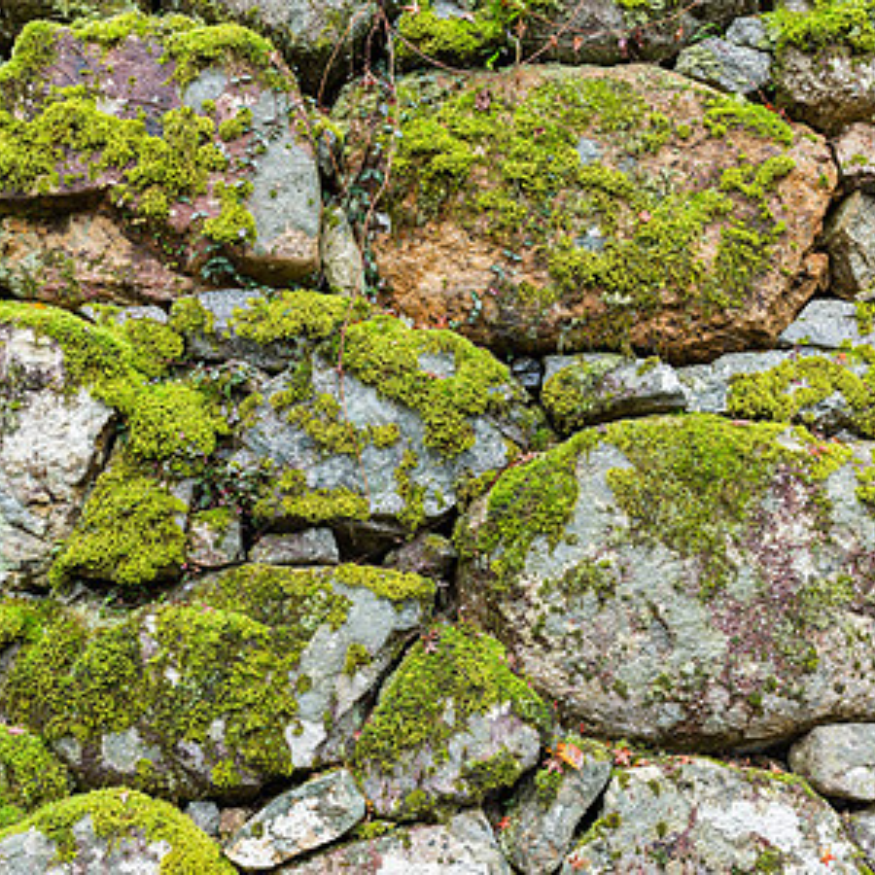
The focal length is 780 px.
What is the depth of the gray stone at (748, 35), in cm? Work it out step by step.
Edges: (724, 35), (770, 35)
Actual size ≈ 33.1 cm
Size in pixels = 770 - 724 = 46 px
Distance from the camera = focal length · actual size / size in pixels = 780 · 33.1 / 46 = 561.3 cm
